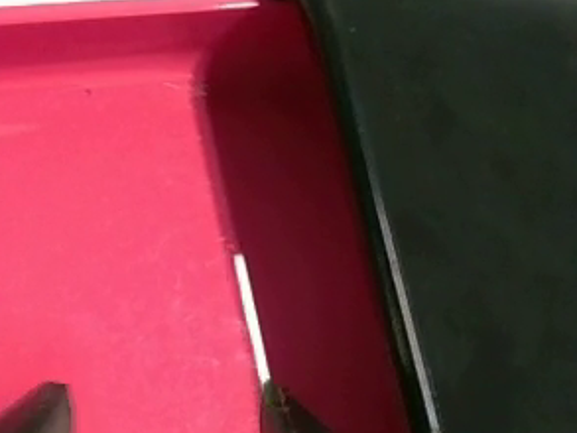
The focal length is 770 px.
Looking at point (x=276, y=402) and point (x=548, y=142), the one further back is point (x=548, y=142).
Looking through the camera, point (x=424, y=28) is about 23 cm away.
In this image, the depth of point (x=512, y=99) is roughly 24 cm.
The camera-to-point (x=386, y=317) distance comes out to 19 cm.
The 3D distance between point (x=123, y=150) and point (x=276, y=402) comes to 12 cm.
